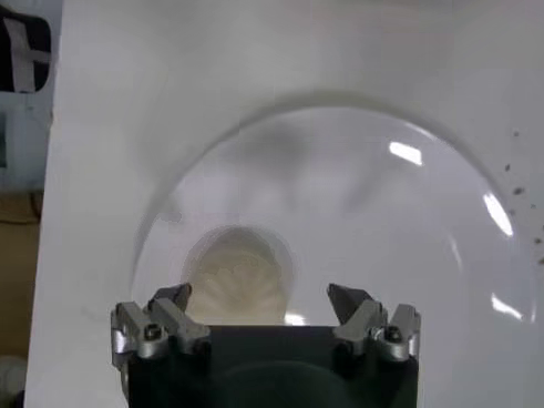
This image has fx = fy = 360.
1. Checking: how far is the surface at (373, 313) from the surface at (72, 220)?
about 24.6 cm
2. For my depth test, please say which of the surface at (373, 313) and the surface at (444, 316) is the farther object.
the surface at (444, 316)
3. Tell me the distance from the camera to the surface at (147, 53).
about 30.2 cm
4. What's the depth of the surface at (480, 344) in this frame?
about 32.2 cm
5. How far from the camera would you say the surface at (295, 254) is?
about 30.6 cm
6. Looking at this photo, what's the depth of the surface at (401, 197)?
about 31.6 cm
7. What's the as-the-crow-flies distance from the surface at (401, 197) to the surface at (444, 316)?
about 10.8 cm
